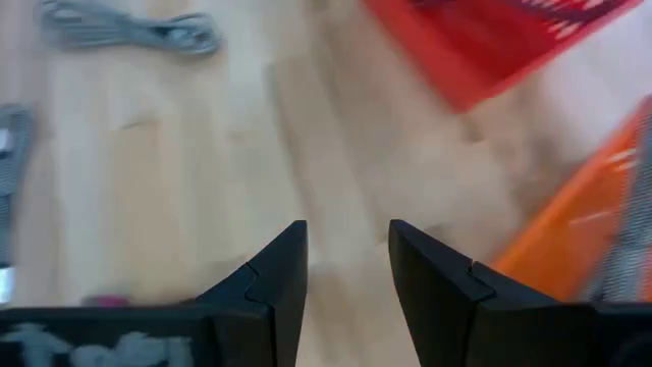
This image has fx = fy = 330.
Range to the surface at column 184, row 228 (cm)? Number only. 23.2
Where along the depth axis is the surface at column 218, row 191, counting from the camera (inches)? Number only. 9.3
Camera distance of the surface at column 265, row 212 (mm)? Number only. 227
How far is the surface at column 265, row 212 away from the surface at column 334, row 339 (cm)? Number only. 9.3
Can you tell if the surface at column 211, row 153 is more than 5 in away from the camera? yes
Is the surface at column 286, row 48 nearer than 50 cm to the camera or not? yes
